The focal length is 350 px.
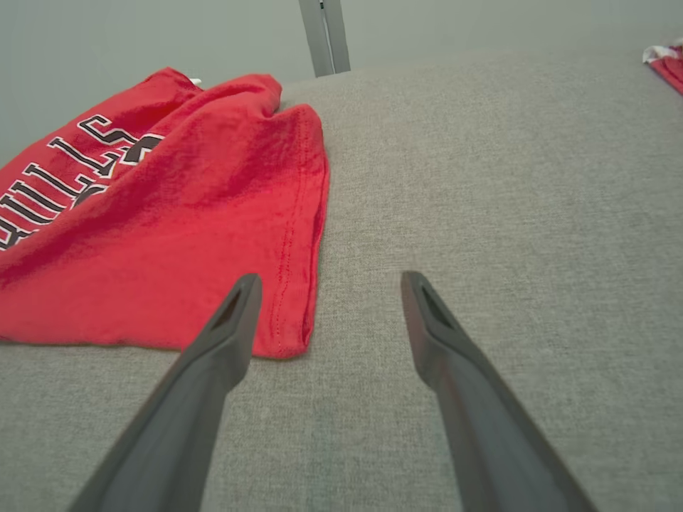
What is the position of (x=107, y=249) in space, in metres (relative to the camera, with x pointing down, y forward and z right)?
(-0.004, 0.218, -0.153)

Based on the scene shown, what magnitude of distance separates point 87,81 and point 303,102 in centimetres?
69.0

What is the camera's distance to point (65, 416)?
0.534ft

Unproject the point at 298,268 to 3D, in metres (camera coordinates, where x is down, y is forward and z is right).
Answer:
(0.007, 0.185, -0.023)

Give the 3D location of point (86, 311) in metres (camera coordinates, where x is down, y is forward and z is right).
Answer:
(0.032, 0.190, -0.147)

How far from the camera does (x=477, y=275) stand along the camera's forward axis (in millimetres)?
172

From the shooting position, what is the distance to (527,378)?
14.1 centimetres

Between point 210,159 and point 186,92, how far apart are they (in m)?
0.17

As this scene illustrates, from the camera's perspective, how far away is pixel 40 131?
804 millimetres

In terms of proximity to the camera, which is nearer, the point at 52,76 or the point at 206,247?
the point at 206,247

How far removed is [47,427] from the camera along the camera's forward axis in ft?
0.53

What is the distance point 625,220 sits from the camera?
179 mm

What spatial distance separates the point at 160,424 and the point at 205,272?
0.14 m

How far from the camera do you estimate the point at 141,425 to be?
6.0cm

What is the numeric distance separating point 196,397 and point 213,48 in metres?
0.79

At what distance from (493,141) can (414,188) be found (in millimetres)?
69

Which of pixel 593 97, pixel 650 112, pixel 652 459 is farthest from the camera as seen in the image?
pixel 593 97

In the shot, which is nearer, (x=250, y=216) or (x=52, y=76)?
(x=250, y=216)

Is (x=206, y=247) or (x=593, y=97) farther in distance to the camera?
(x=593, y=97)

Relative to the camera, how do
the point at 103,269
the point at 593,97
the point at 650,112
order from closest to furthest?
the point at 103,269 → the point at 650,112 → the point at 593,97

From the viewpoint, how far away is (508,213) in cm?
19.4

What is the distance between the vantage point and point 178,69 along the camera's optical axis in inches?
27.76

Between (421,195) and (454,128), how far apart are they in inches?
3.04
